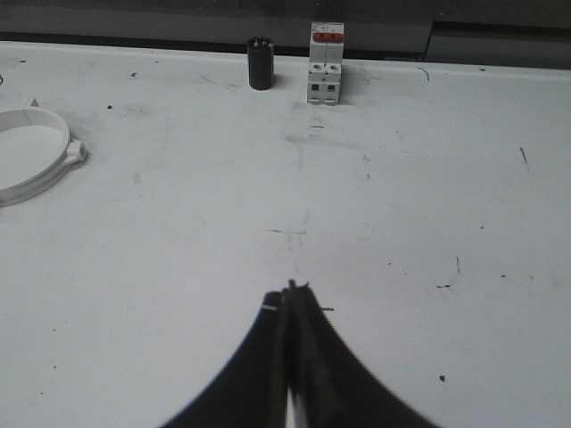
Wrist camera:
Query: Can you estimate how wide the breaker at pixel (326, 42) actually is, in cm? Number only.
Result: 3
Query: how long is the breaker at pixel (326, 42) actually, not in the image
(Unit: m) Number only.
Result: 0.09
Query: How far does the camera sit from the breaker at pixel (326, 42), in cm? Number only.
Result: 47
